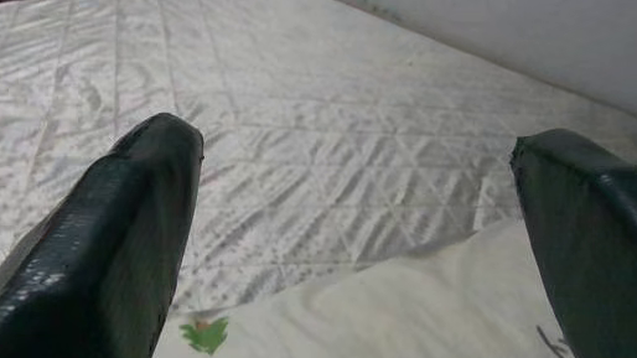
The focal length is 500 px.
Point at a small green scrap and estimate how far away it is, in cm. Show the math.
Position in the image: (206, 336)
Edges: (187, 339), (227, 335)
Span in the image = √((227 − 187)² + (339 − 335)²) = 40 px
Real span ≈ 3.2 cm
Depth = focal length × real span ÷ span in the image = 500 × 3.2 ÷ 40 = 40.0 cm
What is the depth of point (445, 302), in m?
0.420
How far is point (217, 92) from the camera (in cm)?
91.2
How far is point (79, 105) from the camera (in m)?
0.794
